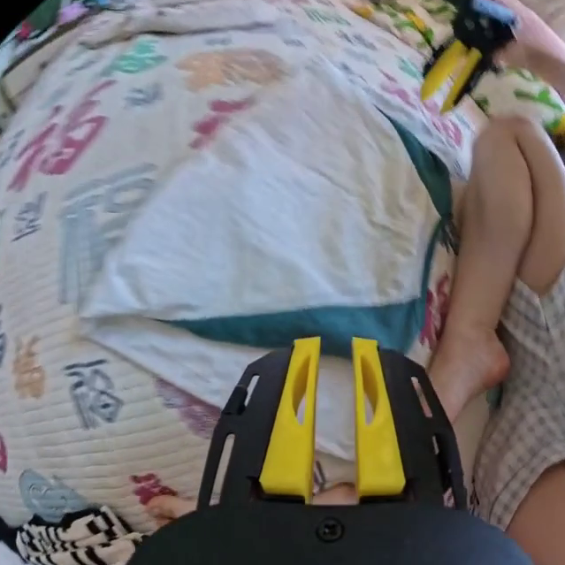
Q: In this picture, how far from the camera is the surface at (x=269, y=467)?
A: approx. 5.8 cm
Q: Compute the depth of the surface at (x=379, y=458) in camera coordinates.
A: approx. 5.5 cm
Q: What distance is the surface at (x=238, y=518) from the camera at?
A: approx. 4.0 cm
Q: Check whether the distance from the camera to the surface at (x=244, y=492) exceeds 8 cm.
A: no
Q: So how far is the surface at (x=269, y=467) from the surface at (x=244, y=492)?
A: approx. 1.0 cm
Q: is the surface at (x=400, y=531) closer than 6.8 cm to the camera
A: yes
